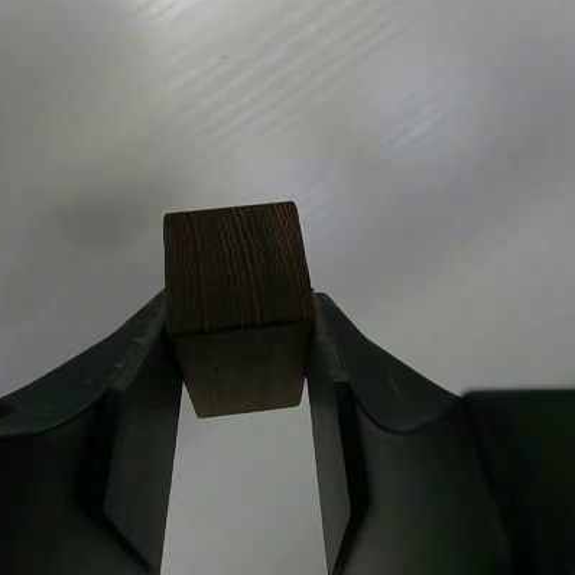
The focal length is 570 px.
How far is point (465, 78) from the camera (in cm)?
22.7
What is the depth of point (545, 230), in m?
0.268
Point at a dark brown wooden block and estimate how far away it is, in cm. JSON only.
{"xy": [237, 272], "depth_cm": 11.8}
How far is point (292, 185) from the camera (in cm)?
22.1
